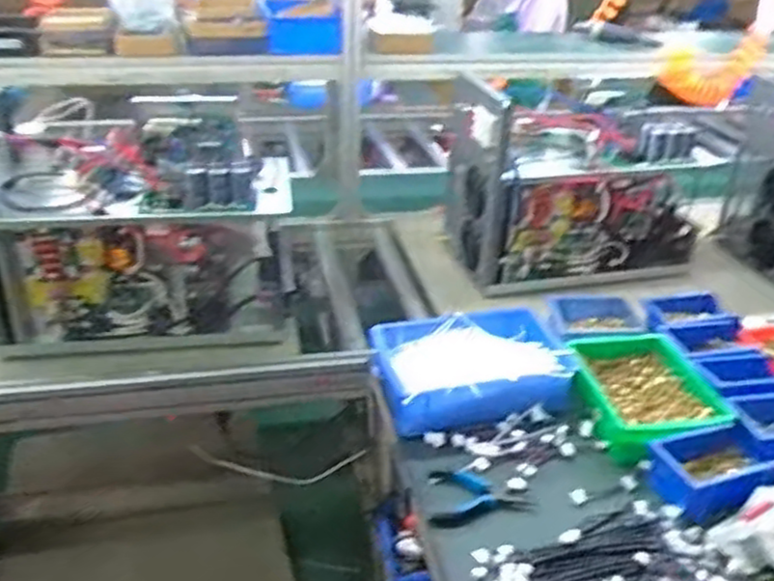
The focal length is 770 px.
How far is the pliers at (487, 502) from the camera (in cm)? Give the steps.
Edge pixels: (428, 475), (532, 504)
Physical size across the line of sight ≈ 15.4 cm
Size in pixels = √((532 - 428)² + (504 - 475)²) = 108 px
Depth = focal length × physical size / size in pixels = 770 × 15.4 / 108 = 109.8 cm
